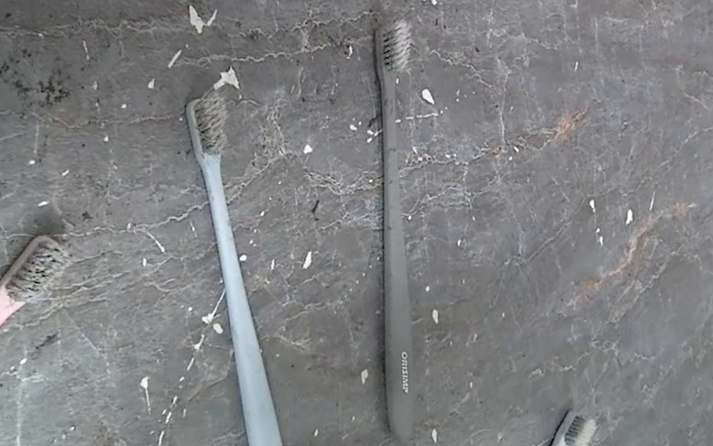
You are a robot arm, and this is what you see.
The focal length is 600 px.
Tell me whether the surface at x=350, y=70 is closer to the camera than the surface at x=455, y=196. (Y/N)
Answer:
Y
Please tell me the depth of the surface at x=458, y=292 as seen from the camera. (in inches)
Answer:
12.7 inches
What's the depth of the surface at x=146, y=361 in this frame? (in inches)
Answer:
8.7 inches
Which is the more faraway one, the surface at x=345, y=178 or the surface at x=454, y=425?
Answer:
the surface at x=454, y=425
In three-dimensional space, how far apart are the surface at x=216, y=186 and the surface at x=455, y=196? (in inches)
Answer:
5.4 inches
